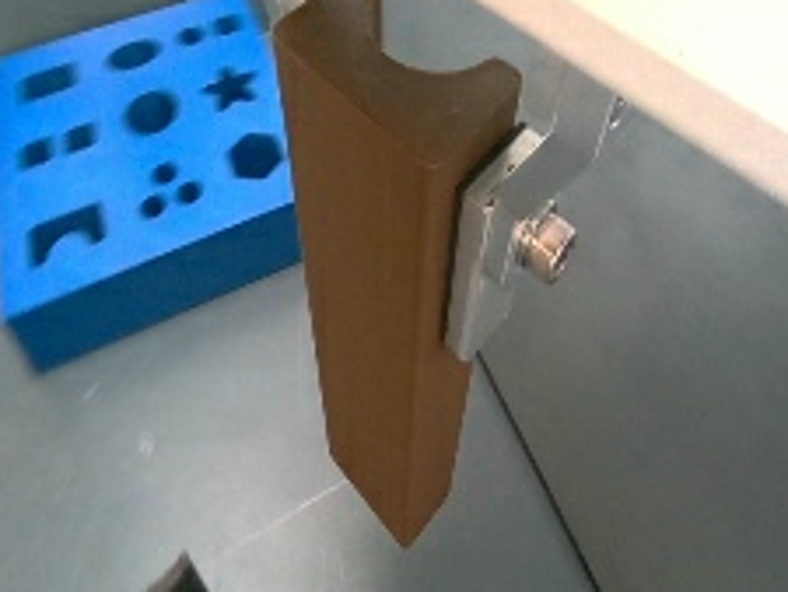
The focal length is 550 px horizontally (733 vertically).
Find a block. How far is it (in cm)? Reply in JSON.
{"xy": [145, 176], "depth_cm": 40.6}
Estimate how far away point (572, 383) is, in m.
0.34
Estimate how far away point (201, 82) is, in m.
0.46
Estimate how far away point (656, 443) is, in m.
0.31
